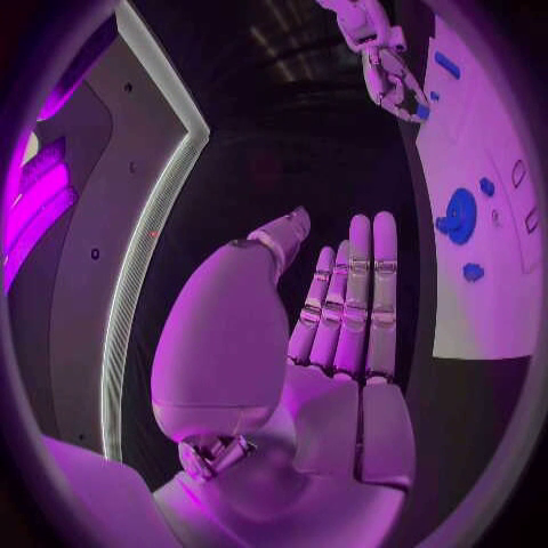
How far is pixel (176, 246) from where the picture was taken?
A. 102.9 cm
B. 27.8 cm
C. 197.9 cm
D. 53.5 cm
A
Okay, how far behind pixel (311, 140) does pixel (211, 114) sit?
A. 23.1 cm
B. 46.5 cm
B
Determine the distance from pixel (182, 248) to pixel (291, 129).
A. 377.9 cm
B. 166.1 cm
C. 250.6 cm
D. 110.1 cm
D
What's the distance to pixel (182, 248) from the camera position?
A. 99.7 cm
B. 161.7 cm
A
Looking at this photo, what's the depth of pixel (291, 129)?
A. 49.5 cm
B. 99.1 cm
B
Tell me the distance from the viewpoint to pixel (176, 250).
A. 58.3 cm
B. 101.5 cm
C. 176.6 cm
B
